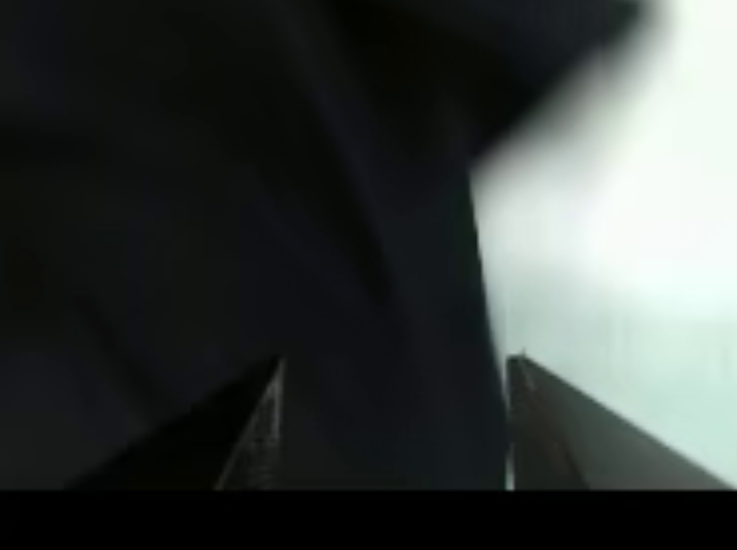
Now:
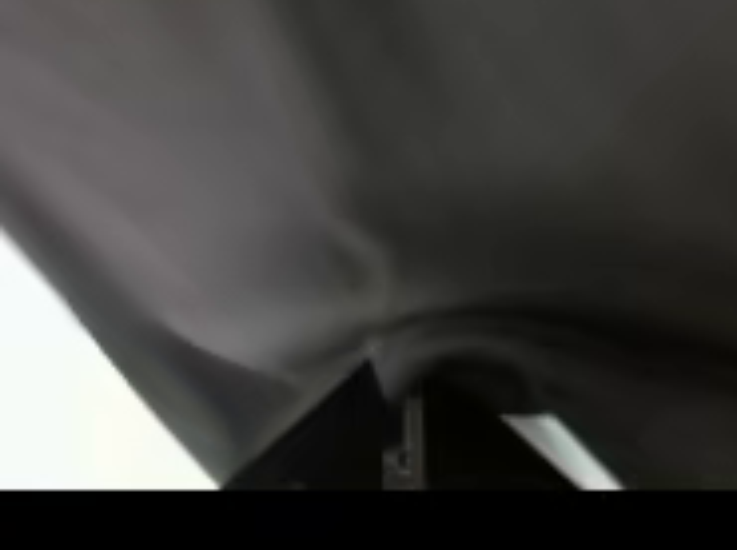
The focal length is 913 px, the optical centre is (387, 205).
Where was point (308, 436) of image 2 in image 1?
on the gripper
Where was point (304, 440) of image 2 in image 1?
on the gripper
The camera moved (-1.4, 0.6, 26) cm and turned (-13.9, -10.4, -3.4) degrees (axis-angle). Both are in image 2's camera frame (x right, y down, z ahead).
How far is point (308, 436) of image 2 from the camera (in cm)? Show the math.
In image 1: it moves with the camera, so can't triangulate
Estimated depth ≈ 14.9 cm
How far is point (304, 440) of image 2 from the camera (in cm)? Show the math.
In image 1: it moves with the camera, so can't triangulate
Estimated depth ≈ 14.7 cm
